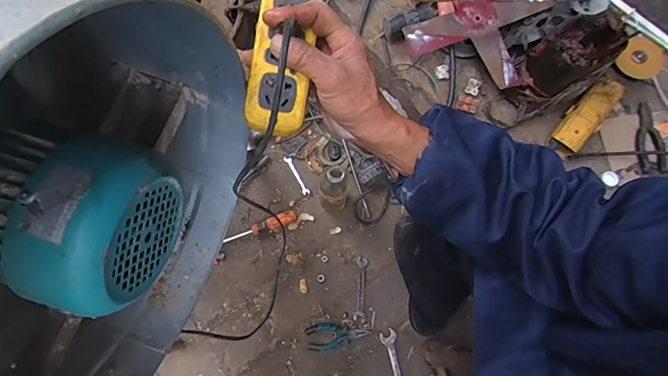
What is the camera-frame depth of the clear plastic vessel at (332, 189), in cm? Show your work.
Edge pixels: (333, 167), (332, 212)
Real size parallel to the image plane ~ 9.8 cm
Apparent size = sqrt((333 - 332)**2 + (212 - 167)**2) = 45 px
Focal length ~ 380 px
Distance = focal length * real size / apparent size = 380 * 9.8 / 45 = 82.8 cm
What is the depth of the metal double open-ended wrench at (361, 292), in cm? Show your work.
Edge pixels: (362, 256), (359, 324)
Real size parallel to the image plane ~ 15.8 cm
Apparent size = sqrt((362 - 359)**2 + (324 - 256)**2) = 68 px
Distance = focal length * real size / apparent size = 380 * 15.8 / 68 = 88.3 cm
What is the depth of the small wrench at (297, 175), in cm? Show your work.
Edge pixels: (285, 156), (308, 196)
Real size parallel to the image plane ~ 11.5 cm
Apparent size = sqrt((308 - 285)**2 + (196 - 156)**2) = 46 px
Distance = focal length * real size / apparent size = 380 * 11.5 / 46 = 95.0 cm
